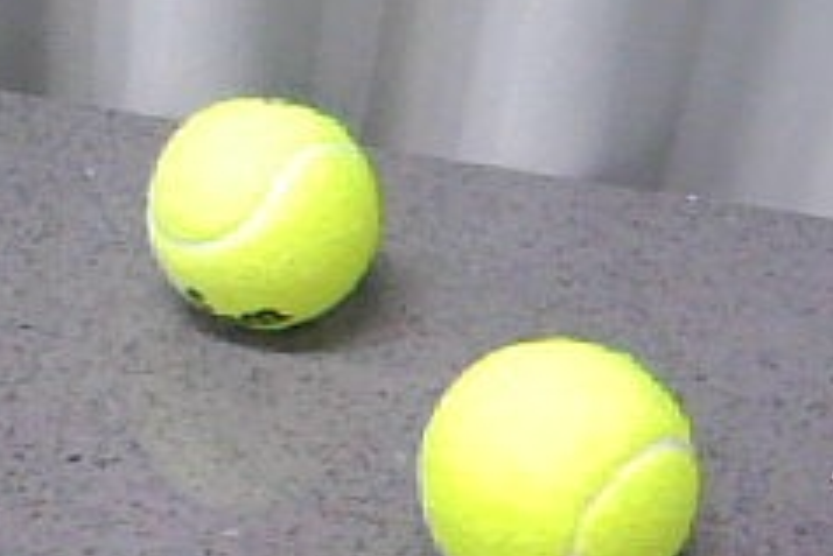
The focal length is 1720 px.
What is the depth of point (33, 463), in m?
0.444
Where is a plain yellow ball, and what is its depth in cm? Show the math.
Pixel: (558, 449)
Edge pixels: (421, 479), (698, 479)
Apparent size = 698 - 421 = 277 px
True size: about 6.5 cm
Depth = focal length * true size / apparent size = 1720 * 6.5 / 277 = 40.4 cm
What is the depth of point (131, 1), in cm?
61.2
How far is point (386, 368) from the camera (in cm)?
50.5
